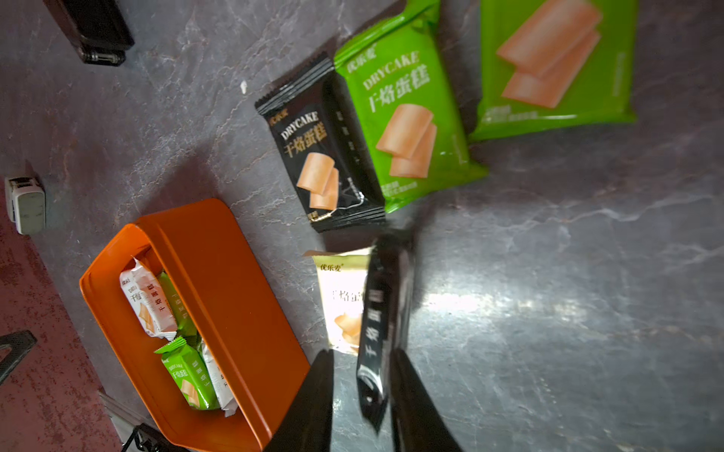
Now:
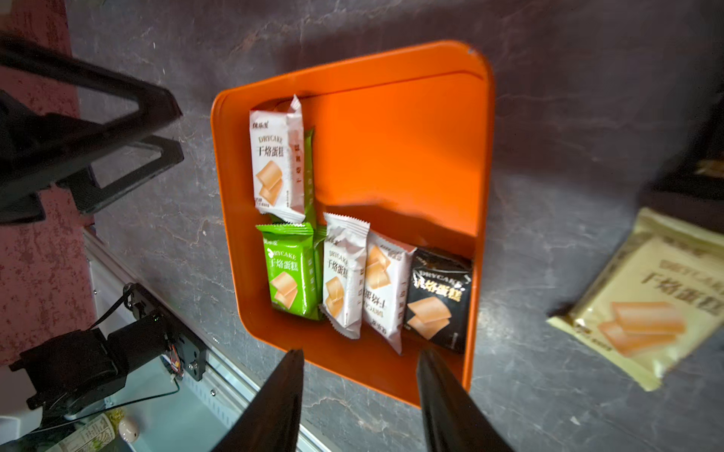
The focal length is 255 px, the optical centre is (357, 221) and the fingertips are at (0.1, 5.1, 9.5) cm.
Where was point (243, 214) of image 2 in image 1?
[142, 347]
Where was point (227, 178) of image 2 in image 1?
[115, 329]
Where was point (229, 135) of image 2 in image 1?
[110, 297]
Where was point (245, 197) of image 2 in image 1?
[141, 333]
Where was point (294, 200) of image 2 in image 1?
[163, 324]
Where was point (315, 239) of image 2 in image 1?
[192, 345]
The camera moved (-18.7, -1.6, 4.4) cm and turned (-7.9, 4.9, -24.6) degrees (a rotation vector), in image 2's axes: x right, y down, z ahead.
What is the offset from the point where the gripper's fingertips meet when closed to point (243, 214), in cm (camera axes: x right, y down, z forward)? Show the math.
Match in image 1: (142, 347)
Lens distortion: small
With the camera's turn undone = (142, 347) rotated by (7.9, -4.9, 24.6) degrees = (82, 207)
Disparity in x = 82 − 243 = -161 px
Pixels from centre = 82 − 357 = -275 px
Depth = (focal length × move right − pixels from centre × move ahead) / disparity = (255 × (-18.7) − (-275) × 4.4) / (-161) = (-4768.5 − (-1210)) / (-161) = -3558.5 / (-161) = 22.1 cm
Right of the camera = (x − centre x) × depth / focal length = (243 − 357) × 22.1 / 255 = -9.9 cm
Down from the camera = (y − centre y) × depth / focal length = (214 − 221) × 22.1 / 255 = -0.6 cm
From the fingertips = (right, down, depth) − fingertips = (-9.9, -0.6, 22.1) − (0.1, 5.1, 9.5) = (-10.0, -5.7, 12.6) cm
Is that point where the fingertips would close? no
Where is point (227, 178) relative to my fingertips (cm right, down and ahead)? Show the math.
Match in image 1: (115, 329)
Lens distortion: small
With the camera's turn undone = (115, 329) rotated by (7.9, -4.9, 24.6) degrees = (58, 178)
Disparity in x = 58 − 227 = -169 px
Pixels from centre = 58 − 357 = -299 px
Depth = (focal length × move right − pixels from centre × move ahead) / disparity = (255 × (-18.7) − (-299) × 4.4) / (-169) = (-4768.5 − (-1315.6)) / (-169) = -3452.9 / (-169) = 20.4 cm
Right of the camera ≈ -10.4 cm
Down from the camera ≈ -3.2 cm
From the fingertips = (right, down, depth) − fingertips = (-10.4, -3.2, 20.4) − (0.1, 5.1, 9.5) = (-10.5, -8.3, 10.9) cm
Is that point where the fingertips would close? no
